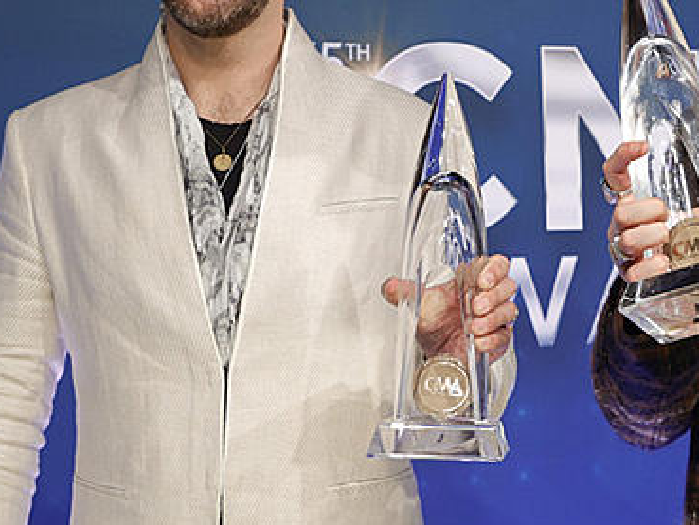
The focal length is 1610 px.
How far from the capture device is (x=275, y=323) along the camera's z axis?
194cm

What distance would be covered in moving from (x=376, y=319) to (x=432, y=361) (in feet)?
0.63

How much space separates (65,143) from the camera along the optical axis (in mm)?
2062

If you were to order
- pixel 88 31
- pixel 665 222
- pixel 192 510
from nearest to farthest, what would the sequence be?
pixel 665 222
pixel 192 510
pixel 88 31

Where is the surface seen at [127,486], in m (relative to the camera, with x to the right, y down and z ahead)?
(-0.26, 0.26, 1.95)

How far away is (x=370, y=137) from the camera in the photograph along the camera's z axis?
2029mm

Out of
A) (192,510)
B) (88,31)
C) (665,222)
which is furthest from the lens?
(88,31)

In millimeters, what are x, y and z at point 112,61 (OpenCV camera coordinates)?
(-422, -362, 2994)

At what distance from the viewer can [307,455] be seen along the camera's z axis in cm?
193

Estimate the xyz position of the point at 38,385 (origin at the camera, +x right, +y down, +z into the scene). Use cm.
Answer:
(-38, 15, 208)

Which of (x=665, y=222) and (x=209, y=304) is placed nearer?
(x=665, y=222)

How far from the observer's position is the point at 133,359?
1.96 metres

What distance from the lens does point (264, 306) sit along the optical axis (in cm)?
194

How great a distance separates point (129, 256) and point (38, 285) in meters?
0.16

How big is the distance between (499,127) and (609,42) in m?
0.31

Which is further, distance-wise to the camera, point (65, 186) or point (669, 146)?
point (65, 186)

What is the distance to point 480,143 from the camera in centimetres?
317

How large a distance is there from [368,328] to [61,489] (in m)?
1.17

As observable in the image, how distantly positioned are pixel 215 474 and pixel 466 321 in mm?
367

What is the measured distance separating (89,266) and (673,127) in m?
0.73

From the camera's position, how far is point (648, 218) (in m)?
1.56

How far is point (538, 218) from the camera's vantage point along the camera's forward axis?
3193 millimetres
